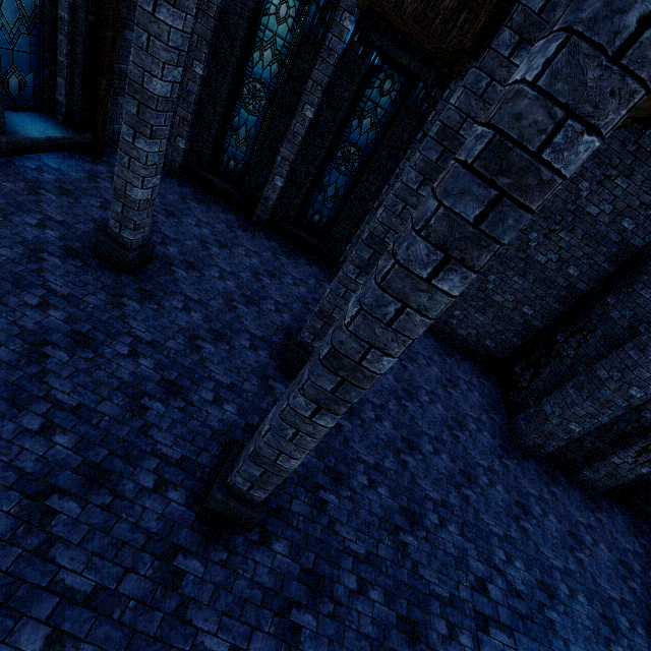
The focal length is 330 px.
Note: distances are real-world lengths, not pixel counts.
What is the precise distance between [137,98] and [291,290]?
501cm

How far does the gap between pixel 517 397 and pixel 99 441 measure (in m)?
10.4

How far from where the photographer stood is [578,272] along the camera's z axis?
9.15 m

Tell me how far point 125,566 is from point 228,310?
4.53m

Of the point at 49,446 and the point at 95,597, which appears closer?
the point at 95,597

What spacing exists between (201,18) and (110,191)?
15.5ft

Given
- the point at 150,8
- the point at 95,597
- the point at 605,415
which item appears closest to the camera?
the point at 95,597

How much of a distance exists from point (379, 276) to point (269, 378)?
176 inches

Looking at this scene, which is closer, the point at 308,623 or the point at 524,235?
the point at 308,623

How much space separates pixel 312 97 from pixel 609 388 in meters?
9.80

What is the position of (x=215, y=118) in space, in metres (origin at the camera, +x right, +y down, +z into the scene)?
(-3.09, -5.79, 9.10)

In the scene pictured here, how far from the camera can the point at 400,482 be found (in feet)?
19.6

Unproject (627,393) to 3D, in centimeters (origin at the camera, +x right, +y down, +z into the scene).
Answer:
(665, 149, 718)

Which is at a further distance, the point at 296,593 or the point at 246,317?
the point at 246,317

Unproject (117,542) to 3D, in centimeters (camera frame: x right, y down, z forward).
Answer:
(-225, 235, 352)

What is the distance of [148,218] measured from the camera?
19.5 feet

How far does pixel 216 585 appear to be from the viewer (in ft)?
12.1

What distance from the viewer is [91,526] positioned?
3506 mm

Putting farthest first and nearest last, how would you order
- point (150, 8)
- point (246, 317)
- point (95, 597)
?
point (246, 317), point (150, 8), point (95, 597)

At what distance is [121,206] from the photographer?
5.56 metres

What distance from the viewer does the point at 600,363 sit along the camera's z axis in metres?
7.71

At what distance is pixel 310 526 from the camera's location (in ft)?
15.2

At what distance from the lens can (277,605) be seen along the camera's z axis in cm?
382
